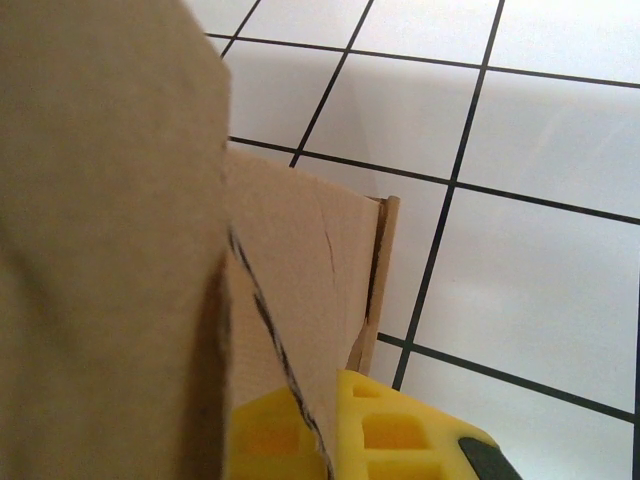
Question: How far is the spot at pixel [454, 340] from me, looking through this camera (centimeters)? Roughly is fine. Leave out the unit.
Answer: 19

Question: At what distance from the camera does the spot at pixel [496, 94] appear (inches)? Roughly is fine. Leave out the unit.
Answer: 10

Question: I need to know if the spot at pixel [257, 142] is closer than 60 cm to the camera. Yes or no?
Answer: yes

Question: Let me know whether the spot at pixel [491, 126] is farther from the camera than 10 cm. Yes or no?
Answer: yes

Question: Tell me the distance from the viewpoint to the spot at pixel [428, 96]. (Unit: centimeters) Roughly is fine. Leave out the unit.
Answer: 27

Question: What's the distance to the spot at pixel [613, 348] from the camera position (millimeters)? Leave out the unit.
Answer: 181

